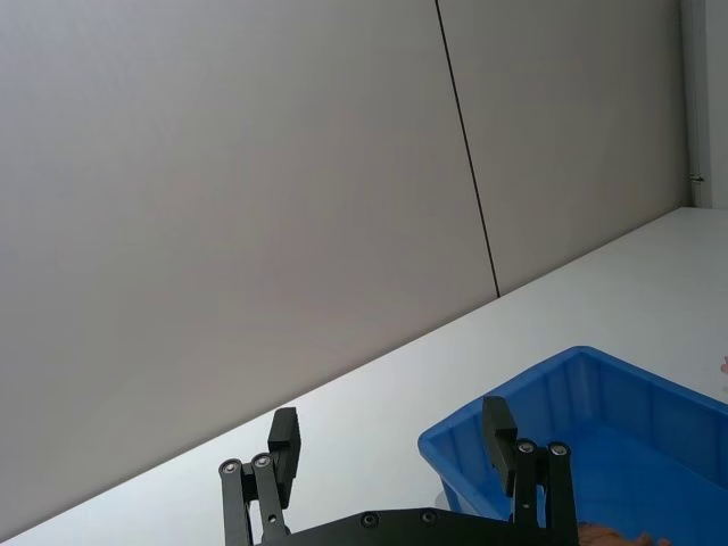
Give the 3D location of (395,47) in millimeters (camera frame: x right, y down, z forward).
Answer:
(36, -267, 544)

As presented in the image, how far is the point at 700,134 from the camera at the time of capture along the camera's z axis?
0.720 m

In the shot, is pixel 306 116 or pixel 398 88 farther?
pixel 398 88

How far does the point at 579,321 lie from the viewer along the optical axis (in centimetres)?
55.0

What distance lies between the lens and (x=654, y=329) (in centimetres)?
49.4

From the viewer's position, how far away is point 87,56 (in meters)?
0.431

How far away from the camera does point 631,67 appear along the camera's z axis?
26.95 inches

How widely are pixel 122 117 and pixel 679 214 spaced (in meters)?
0.839

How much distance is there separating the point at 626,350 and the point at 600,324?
61 millimetres

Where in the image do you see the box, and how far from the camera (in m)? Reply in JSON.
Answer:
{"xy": [546, 399], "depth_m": 0.375}

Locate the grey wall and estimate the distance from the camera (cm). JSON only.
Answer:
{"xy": [228, 205], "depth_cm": 50.4}

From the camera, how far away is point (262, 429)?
527 millimetres

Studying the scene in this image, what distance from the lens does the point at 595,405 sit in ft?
1.270

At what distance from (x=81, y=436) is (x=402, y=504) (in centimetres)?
36.2

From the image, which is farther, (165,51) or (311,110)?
(311,110)

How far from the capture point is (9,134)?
419 mm

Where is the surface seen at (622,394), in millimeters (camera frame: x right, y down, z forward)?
(205, 102, 354)

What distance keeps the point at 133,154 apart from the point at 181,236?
9.6cm

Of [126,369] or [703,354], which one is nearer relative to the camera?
[703,354]
